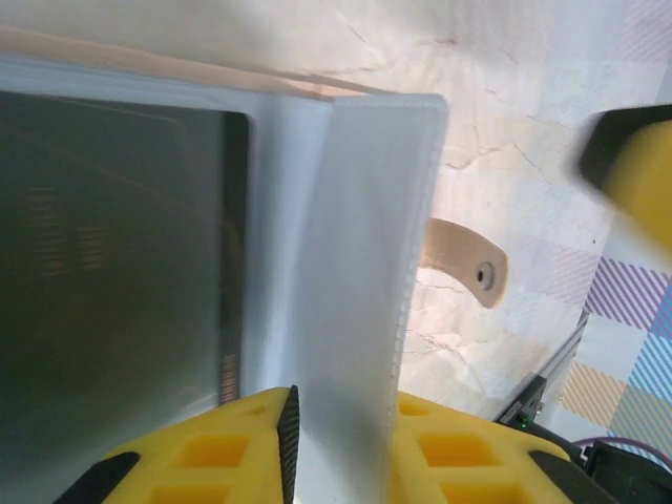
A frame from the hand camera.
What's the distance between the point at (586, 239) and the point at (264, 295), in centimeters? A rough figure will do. 43 centimeters
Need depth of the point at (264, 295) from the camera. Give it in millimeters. 109 millimeters
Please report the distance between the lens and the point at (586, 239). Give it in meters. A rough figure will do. 0.43 meters
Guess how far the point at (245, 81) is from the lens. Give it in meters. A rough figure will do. 0.09 meters
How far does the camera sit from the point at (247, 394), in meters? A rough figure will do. 0.11 meters
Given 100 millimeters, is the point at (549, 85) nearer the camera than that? no
